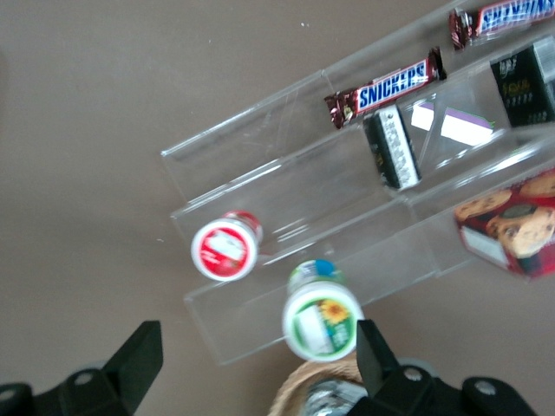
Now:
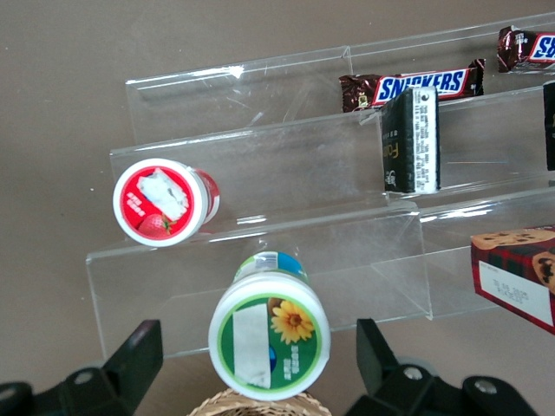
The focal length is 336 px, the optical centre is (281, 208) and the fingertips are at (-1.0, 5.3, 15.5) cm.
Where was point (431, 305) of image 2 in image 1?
[437, 265]
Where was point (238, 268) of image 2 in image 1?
[289, 276]
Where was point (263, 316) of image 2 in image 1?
[316, 312]
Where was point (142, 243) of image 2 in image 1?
[222, 280]
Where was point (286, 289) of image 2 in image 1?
[326, 292]
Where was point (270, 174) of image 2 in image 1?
[293, 197]
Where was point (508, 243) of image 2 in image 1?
[476, 211]
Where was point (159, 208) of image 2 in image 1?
[226, 255]
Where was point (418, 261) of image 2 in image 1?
[418, 237]
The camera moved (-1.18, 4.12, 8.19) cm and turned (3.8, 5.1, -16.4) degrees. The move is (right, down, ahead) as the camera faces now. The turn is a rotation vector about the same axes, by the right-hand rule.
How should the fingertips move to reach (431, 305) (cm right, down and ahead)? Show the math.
Same point in image 1: (437, 265)
Lens distortion: small
With the camera's turn undone = (437, 265) rotated by (-3.8, -5.1, 16.4) degrees = (380, 323)
Parallax in x = 380 - 431 = -51 px
Pixels from centre = 380 - 281 = 99 px
Depth = (focal length × move right - pixels from centre × move ahead) / parallax = (336 × (-1.18) - 99 × 8.19) / (-51) = (-396.48 - 810.81) / (-51) = -1207.29 / (-51) = 23.7 cm
Right of the camera = (x - centre x) × depth / focal length = (431 - 281) × 23.7 / 336 = 10.6 cm
Down from the camera = (y - centre y) × depth / focal length = (305 - 208) × 23.7 / 336 = 6.8 cm
Offset = (right, down, depth) - fingertips = (10.6, 6.8, 23.7) - (-1.0, 5.3, 15.5) = (11.6, 1.5, 8.2) cm
Between the fingers? no
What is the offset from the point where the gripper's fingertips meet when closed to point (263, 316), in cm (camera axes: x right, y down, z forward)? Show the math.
Same point in image 1: (316, 312)
Lens distortion: small
With the camera's turn undone = (316, 312) rotated by (-3.8, -5.1, 16.4) degrees = (252, 338)
Parallax in y = 338 - 316 = 22 px
Pixels from centre = 338 - 208 = 130 px
Depth = (focal length × move down - pixels from centre × move ahead) / parallax = (336 × 4.12 - 130 × 8.19) / 22 = (1384.32 - 1064.7) / 22 = 319.62 / 22 = 14.5 cm
Right of the camera = (x - centre x) × depth / focal length = (263 - 281) × 14.5 / 336 = -0.8 cm
Down from the camera = (y - centre y) × depth / focal length = (316 - 208) × 14.5 / 336 = 4.7 cm
Offset = (right, down, depth) - fingertips = (-0.8, 4.7, 14.5) - (-1.0, 5.3, 15.5) = (0.2, -0.6, -1.0) cm
Between the fingers? yes
